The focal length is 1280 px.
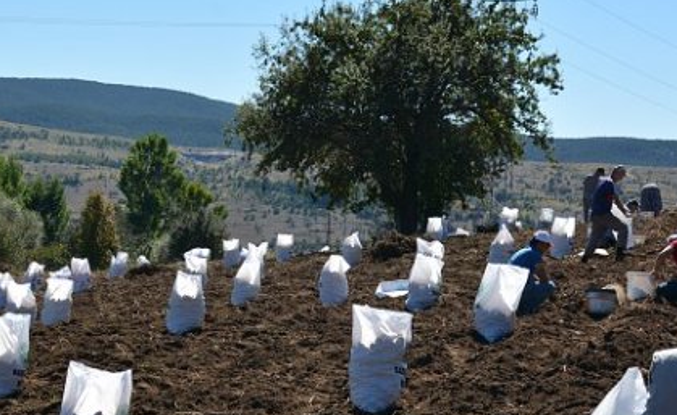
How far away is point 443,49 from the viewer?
31.3 meters

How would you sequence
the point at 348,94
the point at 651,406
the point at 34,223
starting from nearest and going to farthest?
1. the point at 651,406
2. the point at 348,94
3. the point at 34,223

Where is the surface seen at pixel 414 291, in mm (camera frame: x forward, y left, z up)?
(14100, -832, -923)

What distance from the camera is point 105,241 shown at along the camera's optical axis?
169 feet

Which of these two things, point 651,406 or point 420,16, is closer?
point 651,406

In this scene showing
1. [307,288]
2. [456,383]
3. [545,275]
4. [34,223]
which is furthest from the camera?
[34,223]

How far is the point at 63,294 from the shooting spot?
48.9ft

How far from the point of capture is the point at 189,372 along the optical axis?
11.8 metres

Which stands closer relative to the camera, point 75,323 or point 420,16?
point 75,323

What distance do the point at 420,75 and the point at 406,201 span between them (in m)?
3.26

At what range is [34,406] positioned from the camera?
1049 centimetres

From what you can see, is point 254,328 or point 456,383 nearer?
point 456,383

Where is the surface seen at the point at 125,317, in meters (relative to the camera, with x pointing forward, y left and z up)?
(15.28, 2.56, -1.32)

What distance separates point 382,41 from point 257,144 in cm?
419

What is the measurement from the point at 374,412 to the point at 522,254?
150 inches

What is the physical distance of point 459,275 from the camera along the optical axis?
17.0m

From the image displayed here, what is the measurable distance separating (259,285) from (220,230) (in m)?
25.5

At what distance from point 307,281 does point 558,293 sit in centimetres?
478

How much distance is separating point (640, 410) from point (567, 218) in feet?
36.6

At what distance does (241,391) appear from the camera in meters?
10.9

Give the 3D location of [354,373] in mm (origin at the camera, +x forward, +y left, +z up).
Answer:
(9920, -126, -1290)

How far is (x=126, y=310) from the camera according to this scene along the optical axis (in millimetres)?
15993

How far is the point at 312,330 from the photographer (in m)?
13.6
